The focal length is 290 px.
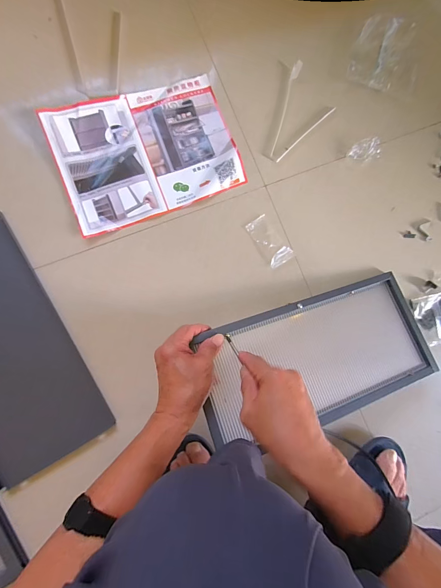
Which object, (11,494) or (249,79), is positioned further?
(249,79)

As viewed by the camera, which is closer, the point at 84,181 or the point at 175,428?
the point at 175,428

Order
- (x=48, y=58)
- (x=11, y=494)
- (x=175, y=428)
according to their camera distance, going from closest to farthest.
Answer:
(x=175, y=428)
(x=11, y=494)
(x=48, y=58)

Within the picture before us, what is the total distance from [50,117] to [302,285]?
0.47 metres

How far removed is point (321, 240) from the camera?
49.2 centimetres

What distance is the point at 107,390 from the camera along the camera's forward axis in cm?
44.1

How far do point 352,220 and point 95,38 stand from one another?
0.53 metres

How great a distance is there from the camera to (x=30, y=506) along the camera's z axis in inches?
16.32

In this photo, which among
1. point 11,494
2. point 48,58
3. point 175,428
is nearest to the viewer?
point 175,428

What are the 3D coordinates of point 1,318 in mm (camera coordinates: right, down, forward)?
(-342, 38, 450)

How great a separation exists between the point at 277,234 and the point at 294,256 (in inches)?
1.77

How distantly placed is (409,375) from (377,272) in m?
0.17

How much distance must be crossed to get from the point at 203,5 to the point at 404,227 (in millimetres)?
532

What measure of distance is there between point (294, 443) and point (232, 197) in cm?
36.6

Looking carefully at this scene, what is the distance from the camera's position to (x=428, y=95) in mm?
515

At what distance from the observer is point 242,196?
477mm

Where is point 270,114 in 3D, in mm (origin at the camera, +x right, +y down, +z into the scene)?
(87, -312, 493)

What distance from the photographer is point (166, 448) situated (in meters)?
0.32

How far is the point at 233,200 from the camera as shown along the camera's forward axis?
0.48 m

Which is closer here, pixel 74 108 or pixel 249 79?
pixel 74 108

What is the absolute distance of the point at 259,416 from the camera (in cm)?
29.8

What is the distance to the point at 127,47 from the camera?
18.48 inches

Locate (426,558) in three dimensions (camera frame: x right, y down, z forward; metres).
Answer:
(0.159, 0.204, 0.228)
